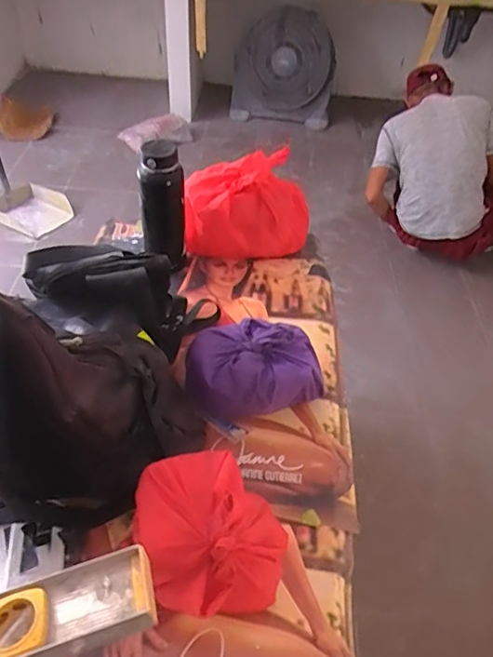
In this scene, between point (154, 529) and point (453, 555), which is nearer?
point (154, 529)

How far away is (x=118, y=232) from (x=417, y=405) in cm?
120.7

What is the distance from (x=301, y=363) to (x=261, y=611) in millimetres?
372

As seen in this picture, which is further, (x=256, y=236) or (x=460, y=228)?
(x=460, y=228)

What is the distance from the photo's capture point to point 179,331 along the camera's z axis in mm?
1085

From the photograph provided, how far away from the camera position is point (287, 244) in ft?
4.168

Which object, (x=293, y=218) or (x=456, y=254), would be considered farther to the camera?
(x=456, y=254)

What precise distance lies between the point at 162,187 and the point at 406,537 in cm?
125.8

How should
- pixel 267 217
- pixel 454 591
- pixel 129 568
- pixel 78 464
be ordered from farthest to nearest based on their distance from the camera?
pixel 454 591 > pixel 267 217 > pixel 78 464 > pixel 129 568

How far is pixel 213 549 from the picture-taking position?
577mm

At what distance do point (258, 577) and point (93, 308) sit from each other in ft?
1.440

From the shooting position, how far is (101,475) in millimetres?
733

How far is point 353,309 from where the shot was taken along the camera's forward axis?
2.303 meters

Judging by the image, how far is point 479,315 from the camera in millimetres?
2239

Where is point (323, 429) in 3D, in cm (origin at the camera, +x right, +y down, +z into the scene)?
(13.6, 17.8, 93.2)

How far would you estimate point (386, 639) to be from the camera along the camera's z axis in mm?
1375

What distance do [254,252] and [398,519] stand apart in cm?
98.3

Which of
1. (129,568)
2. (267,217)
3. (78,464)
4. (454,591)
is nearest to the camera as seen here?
(129,568)

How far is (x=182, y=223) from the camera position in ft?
3.921

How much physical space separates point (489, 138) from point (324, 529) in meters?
2.199

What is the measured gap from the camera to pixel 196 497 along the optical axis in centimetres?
63.2

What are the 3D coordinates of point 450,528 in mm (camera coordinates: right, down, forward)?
(636, 622, 1643)

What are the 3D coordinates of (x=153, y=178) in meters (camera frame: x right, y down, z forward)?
(-0.191, -0.307, 1.076)
